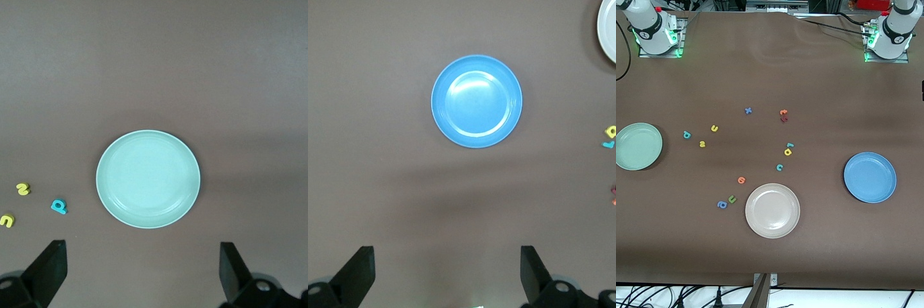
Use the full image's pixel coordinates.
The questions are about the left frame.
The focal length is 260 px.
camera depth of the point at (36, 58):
0.469 meters.
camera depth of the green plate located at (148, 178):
0.519 meters.
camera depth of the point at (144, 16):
0.450 meters.
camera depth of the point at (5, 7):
0.450 meters.
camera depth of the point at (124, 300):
0.591 meters.
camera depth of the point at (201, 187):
0.525 meters.
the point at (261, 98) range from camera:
0.481 meters.
